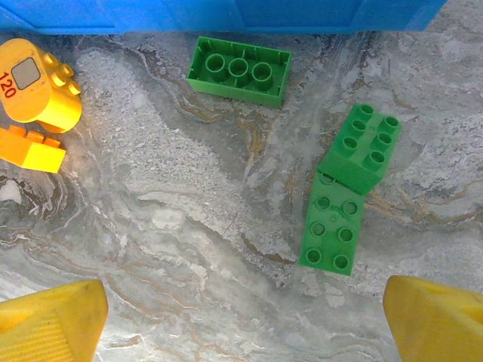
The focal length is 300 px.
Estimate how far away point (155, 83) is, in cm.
22.2
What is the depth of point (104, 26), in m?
0.202
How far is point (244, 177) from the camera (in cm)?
20.7
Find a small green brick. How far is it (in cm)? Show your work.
Position in the image: (334, 215)
Edge pixels: (324, 269), (340, 184)
Span in pixels = sqrt((340 - 324)^2 + (269 - 184)^2) = 86 px
True span ≈ 5.2 cm
Depth = focal length * true span / span in pixels = 300 * 5.2 / 86 = 18.1 cm
